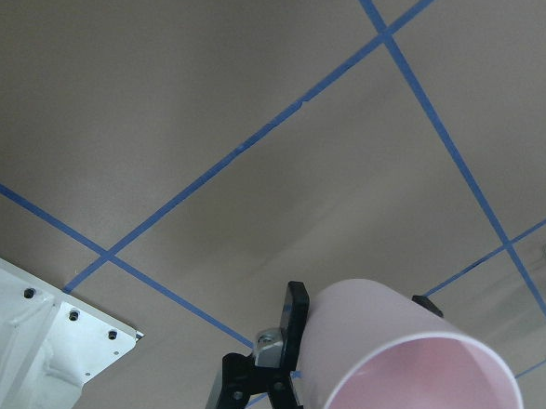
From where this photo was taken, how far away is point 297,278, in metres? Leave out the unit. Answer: 0.597
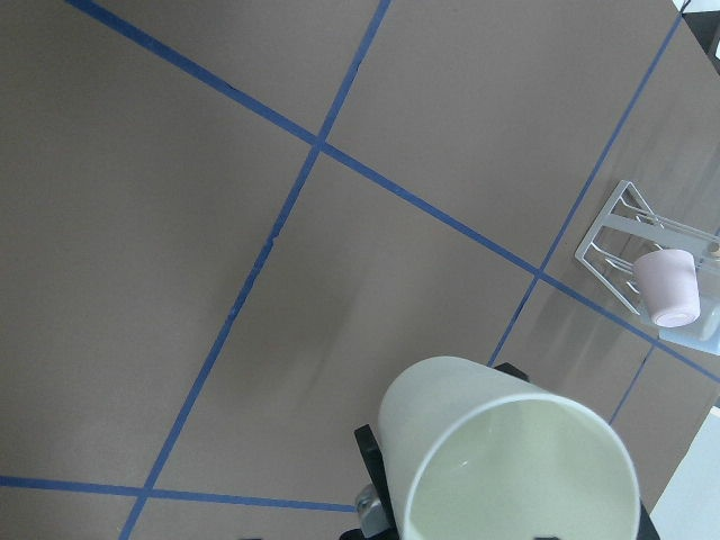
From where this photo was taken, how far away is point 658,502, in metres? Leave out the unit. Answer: 1.231
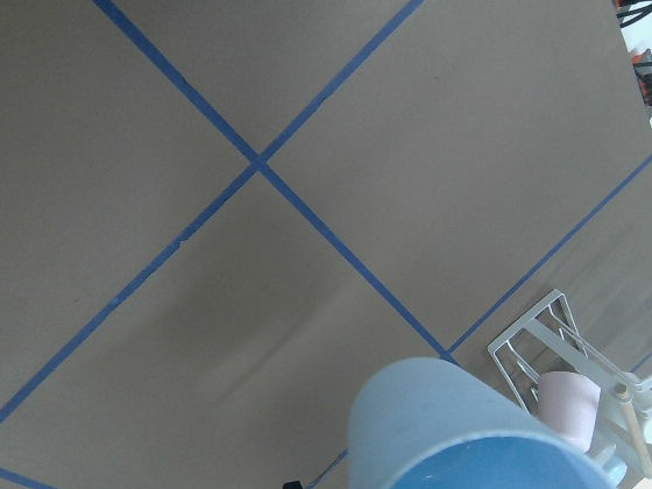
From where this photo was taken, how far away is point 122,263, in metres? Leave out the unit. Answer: 0.488
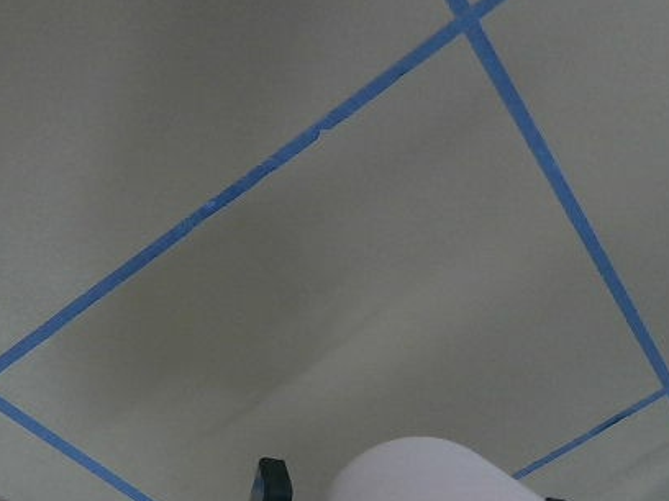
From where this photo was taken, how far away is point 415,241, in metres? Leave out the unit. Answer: 0.523
